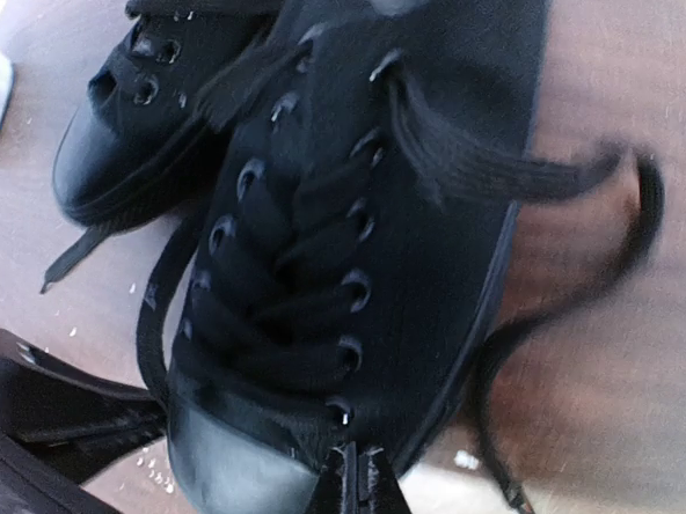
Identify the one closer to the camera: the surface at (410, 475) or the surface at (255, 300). the surface at (255, 300)
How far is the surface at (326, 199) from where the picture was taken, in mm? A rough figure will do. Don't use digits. ninety-one millimetres
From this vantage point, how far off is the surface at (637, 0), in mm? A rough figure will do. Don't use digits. ninety-three millimetres
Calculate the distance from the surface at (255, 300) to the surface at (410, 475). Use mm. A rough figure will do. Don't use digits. eighty-four millimetres
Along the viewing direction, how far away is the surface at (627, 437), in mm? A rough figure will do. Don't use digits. ninety-five millimetres
